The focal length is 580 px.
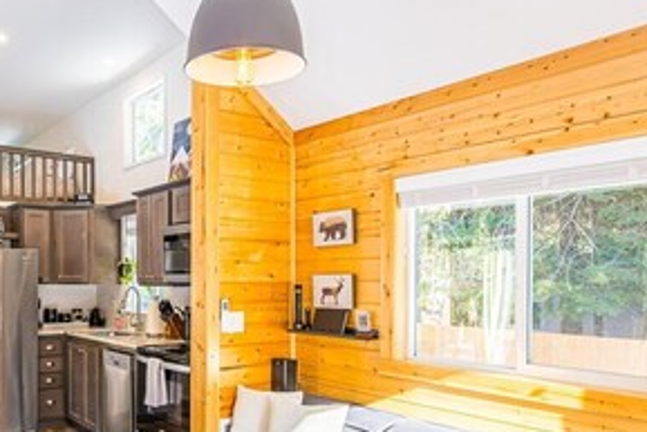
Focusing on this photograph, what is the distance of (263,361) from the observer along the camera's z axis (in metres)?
3.96

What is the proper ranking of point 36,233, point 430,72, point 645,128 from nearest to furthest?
point 645,128 < point 430,72 < point 36,233

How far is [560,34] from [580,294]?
3.90ft

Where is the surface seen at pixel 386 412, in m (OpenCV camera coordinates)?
(0.34, 1.17, 3.49)

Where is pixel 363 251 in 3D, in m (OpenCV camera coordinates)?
(0.21, 0.25, 3.85)

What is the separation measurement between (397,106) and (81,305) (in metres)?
4.08

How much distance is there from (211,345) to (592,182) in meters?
2.19

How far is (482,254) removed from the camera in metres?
3.48

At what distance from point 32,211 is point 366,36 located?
3.94 m

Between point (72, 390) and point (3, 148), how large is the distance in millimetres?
3033

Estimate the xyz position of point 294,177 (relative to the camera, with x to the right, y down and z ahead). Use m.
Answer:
(-0.25, -0.26, 4.30)

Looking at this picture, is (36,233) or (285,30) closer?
(285,30)

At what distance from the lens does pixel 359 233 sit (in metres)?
3.87

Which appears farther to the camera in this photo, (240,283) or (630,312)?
(240,283)

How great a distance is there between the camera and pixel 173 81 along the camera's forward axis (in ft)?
17.7

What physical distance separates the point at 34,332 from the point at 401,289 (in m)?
3.28

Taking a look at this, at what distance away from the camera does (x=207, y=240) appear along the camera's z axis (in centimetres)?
372

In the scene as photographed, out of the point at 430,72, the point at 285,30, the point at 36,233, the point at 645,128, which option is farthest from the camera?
the point at 36,233

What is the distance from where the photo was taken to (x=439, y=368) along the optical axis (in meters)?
3.42

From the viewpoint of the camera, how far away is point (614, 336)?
3001 mm

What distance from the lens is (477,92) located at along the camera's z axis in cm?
344

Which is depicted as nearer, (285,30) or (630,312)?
(285,30)

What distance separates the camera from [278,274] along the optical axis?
4.14 meters
